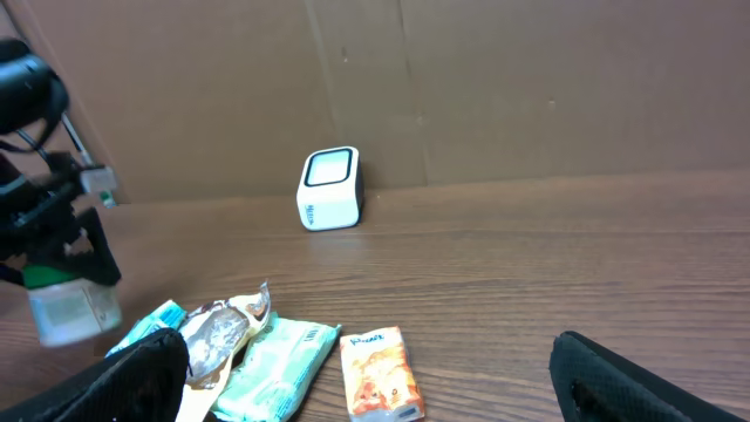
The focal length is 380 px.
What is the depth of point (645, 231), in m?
0.406
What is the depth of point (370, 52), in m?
0.574
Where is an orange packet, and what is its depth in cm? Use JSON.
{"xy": [383, 397], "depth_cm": 26.1}
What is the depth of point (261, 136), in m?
0.714
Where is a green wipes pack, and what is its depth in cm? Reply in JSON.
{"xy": [261, 396], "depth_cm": 28.0}
